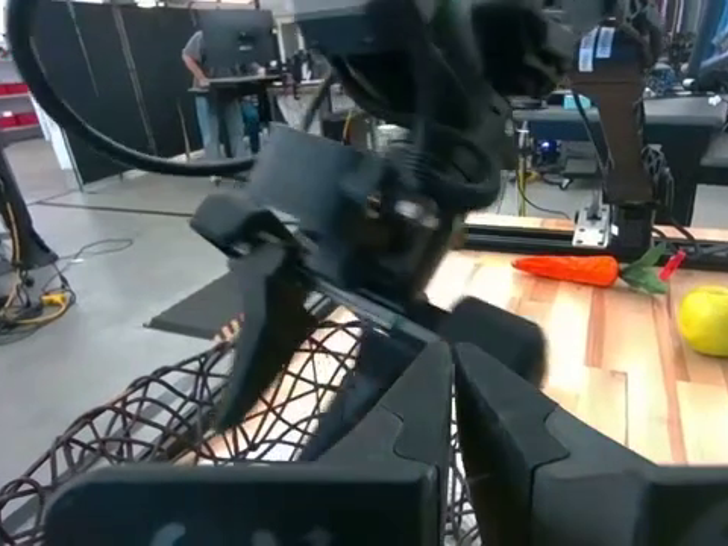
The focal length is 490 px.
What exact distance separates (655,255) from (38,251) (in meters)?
3.929

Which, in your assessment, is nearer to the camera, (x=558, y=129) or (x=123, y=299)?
(x=558, y=129)

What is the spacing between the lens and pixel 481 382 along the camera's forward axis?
0.082 meters

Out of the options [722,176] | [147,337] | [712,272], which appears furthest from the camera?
[147,337]

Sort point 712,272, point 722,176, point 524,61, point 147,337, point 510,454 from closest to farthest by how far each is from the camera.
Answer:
point 510,454 < point 524,61 < point 712,272 < point 722,176 < point 147,337

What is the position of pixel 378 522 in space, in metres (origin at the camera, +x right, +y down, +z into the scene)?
(0.001, 0.018, 0.035)

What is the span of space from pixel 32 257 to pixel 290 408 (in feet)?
12.257

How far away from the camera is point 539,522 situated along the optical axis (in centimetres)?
5.5

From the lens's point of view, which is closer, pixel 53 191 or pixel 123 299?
pixel 123 299

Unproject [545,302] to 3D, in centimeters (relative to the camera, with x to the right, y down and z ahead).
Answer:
(24.4, 4.0, 63.9)

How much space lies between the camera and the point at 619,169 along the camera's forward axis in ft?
1.896

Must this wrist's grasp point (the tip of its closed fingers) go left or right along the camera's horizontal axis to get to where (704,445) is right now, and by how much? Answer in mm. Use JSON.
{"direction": "right", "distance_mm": 275}

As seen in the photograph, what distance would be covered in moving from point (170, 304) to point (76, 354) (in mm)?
551

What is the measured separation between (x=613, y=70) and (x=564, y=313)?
301mm

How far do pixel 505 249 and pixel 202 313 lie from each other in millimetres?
2287

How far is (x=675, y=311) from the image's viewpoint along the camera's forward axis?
23.10 inches

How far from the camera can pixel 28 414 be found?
2095 millimetres

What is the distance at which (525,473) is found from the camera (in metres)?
0.058

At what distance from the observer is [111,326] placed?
2739mm

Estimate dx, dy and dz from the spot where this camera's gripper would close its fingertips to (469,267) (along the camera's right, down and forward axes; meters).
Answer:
(0.147, -0.029, 0.654)

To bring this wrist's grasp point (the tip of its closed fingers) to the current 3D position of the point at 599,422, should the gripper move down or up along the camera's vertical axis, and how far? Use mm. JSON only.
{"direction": "down", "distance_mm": 119}

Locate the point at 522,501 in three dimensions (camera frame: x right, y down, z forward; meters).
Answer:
(0.020, 0.029, 0.060)

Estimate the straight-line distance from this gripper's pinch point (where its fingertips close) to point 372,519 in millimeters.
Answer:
75

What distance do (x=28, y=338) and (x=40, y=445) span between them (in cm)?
100.7

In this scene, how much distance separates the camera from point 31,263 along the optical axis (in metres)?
3.523

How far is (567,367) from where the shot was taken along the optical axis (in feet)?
1.681

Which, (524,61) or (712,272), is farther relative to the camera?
(712,272)
